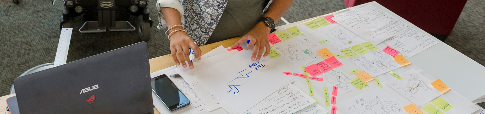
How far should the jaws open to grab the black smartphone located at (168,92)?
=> About 0.07 m across.
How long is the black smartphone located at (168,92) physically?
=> It comes to about 0.14 m.
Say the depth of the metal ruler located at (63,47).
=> 1.40 m.
